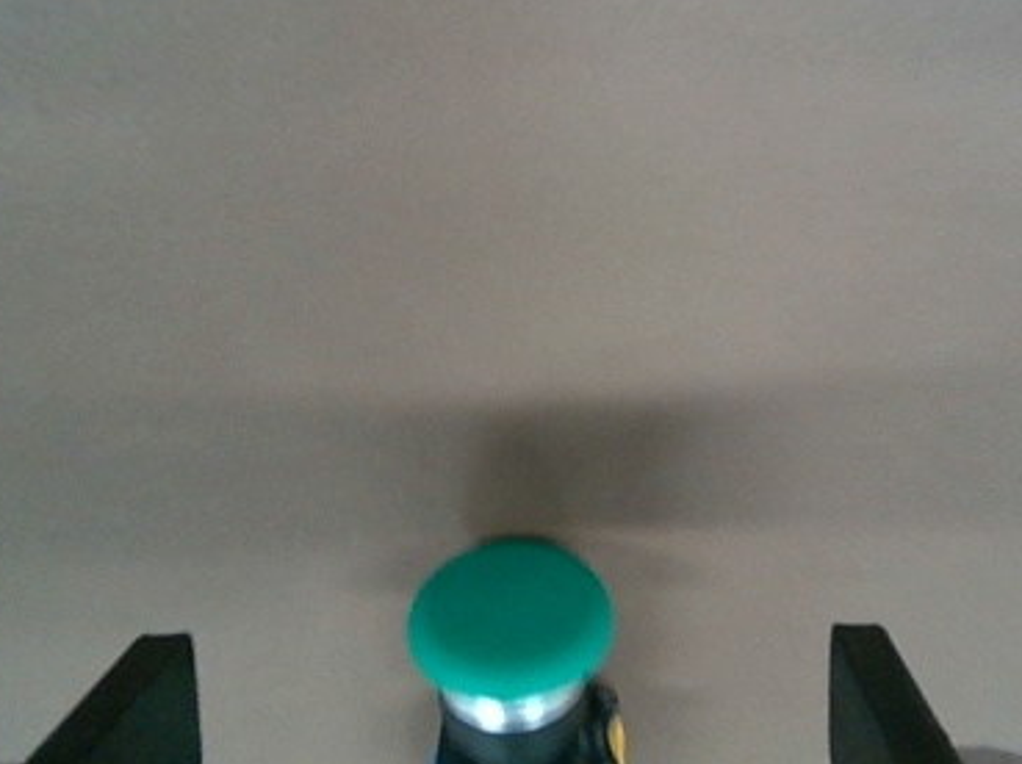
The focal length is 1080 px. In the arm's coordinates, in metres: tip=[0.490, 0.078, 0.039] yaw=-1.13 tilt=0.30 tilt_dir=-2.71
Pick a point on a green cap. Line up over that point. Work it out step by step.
Green cap: at (513, 621)
Where the gripper would land: (534, 461)
Gap right in the image ≈ -0.005 m
Gap up in the image ≈ -0.022 m
Image right, in the arm's axes = (cos(yaw), sin(yaw)) = (cos(-1.13), sin(-1.13)) = (0.427, -0.904)
Image up, in the arm's axes = (-sin(yaw), cos(yaw)) = (0.904, 0.427)
Move = gap right * image right + gap up * image up = -0.005 * (0.427, -0.904) + (-0.022) * (0.904, 0.427) = (-0.022, -0.005) m
New position = tip + move = (0.490, 0.078) + (-0.022, -0.005) = (0.468, 0.073) m
Distance to move = sqrt((-0.022)^2 + (-0.005)^2) = 0.023 m
Lined up before moving (within 0.02 m)? 0.023 >= 0.02, so no
